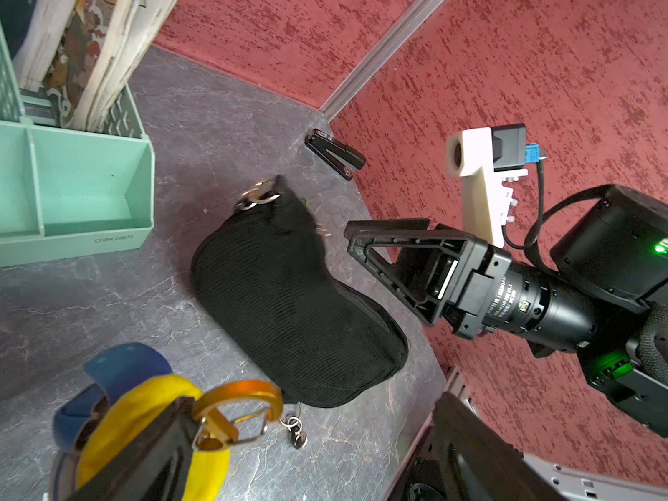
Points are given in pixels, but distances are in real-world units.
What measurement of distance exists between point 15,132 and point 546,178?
2.453 ft

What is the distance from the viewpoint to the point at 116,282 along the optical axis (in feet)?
0.863

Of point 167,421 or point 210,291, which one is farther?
point 210,291

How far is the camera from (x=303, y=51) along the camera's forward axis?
0.617m

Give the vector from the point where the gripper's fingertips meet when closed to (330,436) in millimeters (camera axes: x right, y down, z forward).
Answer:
(0, 180, 279)

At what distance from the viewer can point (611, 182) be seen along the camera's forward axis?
52.7cm

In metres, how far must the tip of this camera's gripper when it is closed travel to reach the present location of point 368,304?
0.207

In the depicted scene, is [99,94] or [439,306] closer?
[439,306]

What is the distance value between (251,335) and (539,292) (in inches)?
10.43

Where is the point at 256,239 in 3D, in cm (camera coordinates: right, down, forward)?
(-7.8, -1.0, 27.6)

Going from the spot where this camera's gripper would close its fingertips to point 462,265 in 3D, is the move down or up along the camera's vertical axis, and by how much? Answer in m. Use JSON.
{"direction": "up", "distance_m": 0.040}

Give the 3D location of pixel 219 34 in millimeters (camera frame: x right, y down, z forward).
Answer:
(-209, -368, 495)

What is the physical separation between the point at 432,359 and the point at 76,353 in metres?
0.631

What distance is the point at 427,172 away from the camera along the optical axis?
699 mm

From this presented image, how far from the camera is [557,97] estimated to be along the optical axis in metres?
0.554

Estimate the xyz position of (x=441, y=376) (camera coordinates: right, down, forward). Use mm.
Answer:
(235, 263, 647)

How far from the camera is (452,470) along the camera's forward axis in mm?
87

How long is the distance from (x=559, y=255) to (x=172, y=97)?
508 mm

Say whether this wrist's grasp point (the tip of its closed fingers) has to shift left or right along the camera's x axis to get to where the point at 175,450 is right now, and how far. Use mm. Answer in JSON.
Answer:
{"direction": "left", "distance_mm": 39}

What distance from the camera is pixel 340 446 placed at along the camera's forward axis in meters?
0.379

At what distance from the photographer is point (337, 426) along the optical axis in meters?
0.389

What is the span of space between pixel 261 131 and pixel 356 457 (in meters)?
0.533

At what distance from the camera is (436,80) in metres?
0.665

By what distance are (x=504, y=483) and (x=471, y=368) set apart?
28.55 inches

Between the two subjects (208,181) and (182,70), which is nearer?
(208,181)

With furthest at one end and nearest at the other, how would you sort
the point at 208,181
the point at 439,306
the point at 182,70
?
the point at 182,70, the point at 208,181, the point at 439,306

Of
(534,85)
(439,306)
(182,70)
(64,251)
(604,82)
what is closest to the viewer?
(439,306)
